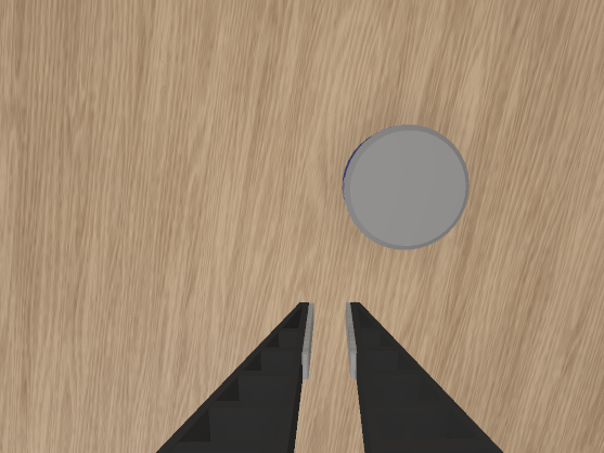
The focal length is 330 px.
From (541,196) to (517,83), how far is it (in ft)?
0.29

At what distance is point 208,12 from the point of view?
234 millimetres

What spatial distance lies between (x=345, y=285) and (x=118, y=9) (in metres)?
0.26

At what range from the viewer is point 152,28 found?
24.0 centimetres

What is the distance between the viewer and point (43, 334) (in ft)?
0.97

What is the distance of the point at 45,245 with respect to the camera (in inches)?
11.03

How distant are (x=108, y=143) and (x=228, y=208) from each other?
0.10 m

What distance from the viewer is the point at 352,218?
0.729 feet

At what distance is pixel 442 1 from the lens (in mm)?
217

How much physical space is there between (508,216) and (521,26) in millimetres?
139

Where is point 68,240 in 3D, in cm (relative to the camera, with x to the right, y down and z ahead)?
(-17.7, 0.9, 27.8)

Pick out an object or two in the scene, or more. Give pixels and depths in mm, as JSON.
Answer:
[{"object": "can", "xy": [406, 186], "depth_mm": 212}]

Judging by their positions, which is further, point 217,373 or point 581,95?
point 217,373

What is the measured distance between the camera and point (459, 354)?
27.0 cm

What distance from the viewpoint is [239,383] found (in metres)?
0.10

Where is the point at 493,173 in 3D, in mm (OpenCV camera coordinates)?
(148, -40, 238)
